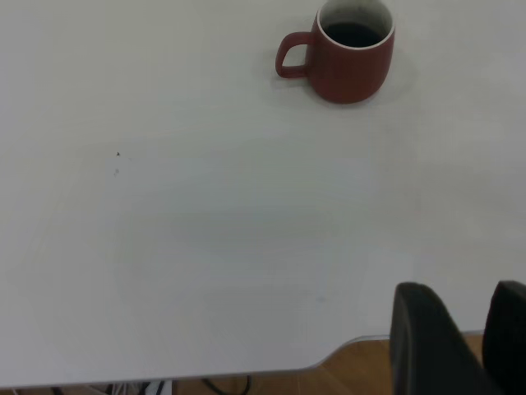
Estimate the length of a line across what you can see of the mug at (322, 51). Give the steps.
True span ≈ 12.0 cm
Endpoints: (278, 51), (392, 51)
Span in the image = 392 - 278 = 114 px
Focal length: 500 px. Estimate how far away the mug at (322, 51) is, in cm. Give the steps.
Distance = focal length × true span / span in the image = 500 × 12.0 / 114 = 52.6 cm
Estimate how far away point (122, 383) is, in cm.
45.5
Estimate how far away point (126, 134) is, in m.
0.566
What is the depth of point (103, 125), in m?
0.572
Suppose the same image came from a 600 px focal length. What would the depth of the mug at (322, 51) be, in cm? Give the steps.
Distance = focal length × true span / span in the image = 600 × 12.0 / 114 = 63.2 cm
